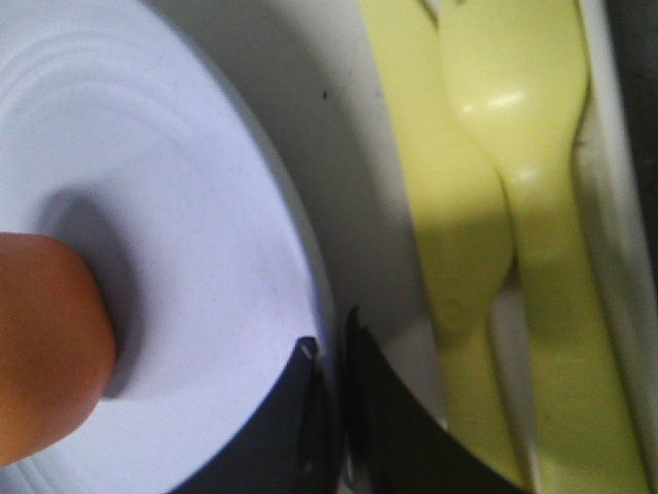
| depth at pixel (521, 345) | 10 centimeters |
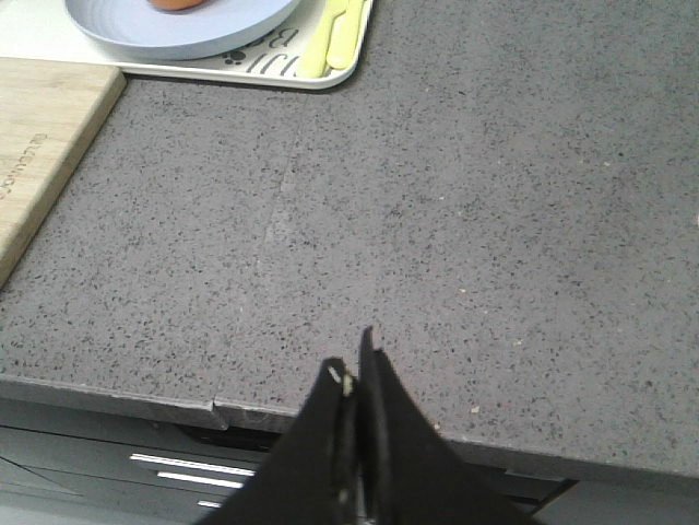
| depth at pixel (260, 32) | 46 centimeters |
